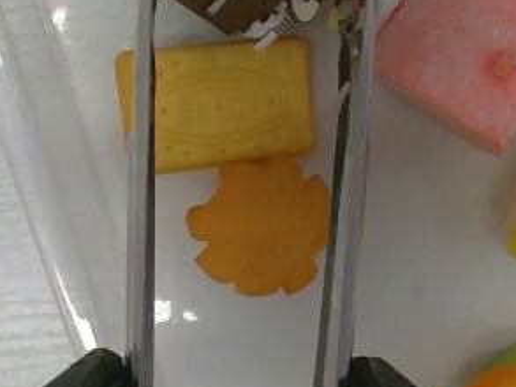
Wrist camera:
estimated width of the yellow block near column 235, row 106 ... 45 millimeters
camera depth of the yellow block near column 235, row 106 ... 220 millimeters
